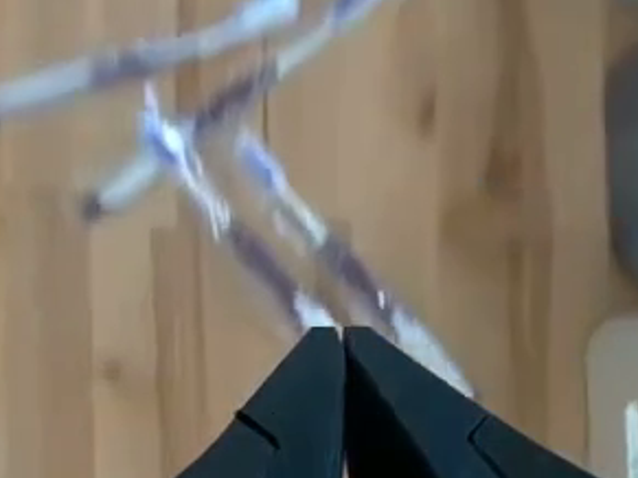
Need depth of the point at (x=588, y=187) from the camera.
37.2cm
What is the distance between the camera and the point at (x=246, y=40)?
36.0cm
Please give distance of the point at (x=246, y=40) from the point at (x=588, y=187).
19.0cm
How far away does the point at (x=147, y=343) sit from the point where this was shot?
35.6cm
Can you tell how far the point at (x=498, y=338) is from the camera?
36.8cm
